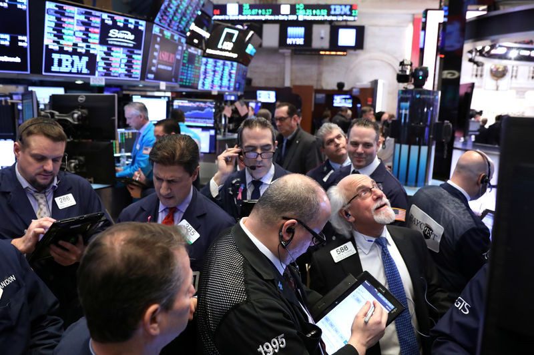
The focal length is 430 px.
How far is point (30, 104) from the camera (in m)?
3.855
